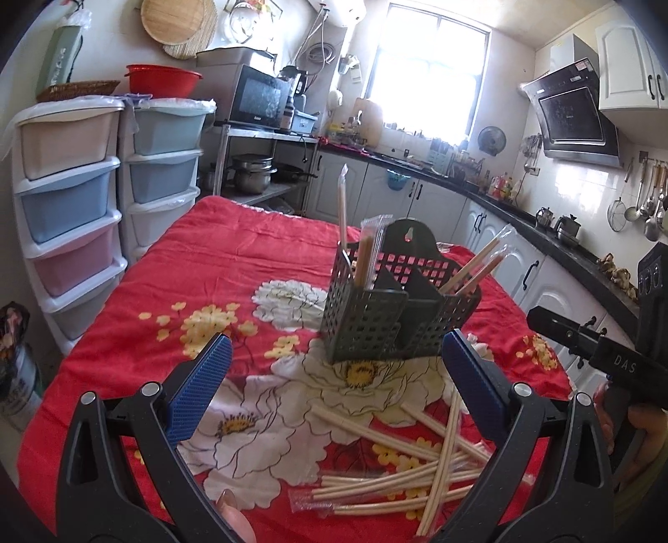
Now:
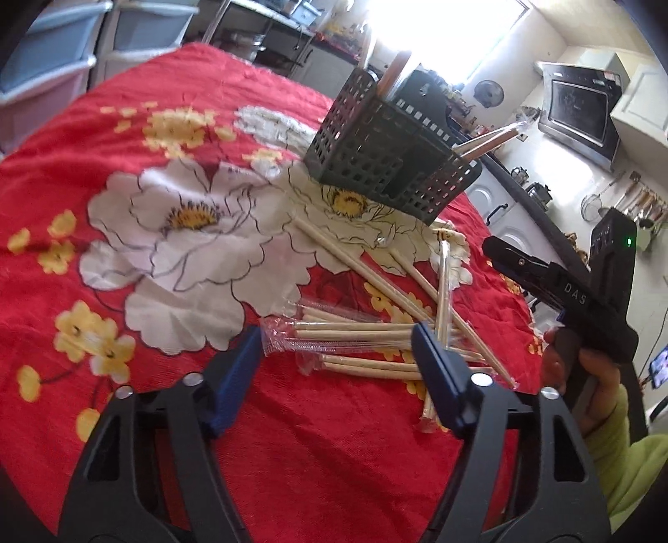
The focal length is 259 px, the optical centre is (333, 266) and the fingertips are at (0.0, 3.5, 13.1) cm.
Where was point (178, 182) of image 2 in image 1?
[220, 399]
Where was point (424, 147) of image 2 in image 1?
[415, 306]
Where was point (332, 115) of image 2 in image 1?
[331, 296]
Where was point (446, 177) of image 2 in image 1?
[448, 315]
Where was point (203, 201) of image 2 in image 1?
[240, 412]
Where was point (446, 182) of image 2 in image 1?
[449, 319]
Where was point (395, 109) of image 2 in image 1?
[379, 287]
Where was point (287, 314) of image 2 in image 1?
[310, 482]
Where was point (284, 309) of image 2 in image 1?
[308, 479]
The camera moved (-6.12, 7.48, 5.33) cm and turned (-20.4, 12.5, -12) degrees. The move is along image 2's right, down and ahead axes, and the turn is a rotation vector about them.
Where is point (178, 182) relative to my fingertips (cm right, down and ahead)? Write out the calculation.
Match in image 1: (220, 399)
Lens distortion: too large to triangulate
Depth by eye ≈ 13.7 cm
Right of the camera ≈ -9.9 cm
Down from the camera ≈ -5.3 cm
Offset = (right, down, depth) − fingertips = (-9.9, -5.3, 13.7) − (0.0, 3.5, 13.1) = (-9.9, -8.8, 0.6) cm
Would closing now pinch that exact spot? no
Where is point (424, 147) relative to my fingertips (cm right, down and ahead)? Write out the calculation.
Match in image 1: (415, 306)
Lens distortion: too large to triangulate
Depth by eye ≈ 22.5 cm
Right of the camera ≈ 9.1 cm
Down from the camera ≈ -11.8 cm
Offset = (right, down, depth) − fingertips = (9.1, -11.8, 22.5) − (0.0, 3.5, 13.1) = (9.1, -15.3, 9.4) cm
Would closing now pinch that exact spot? no
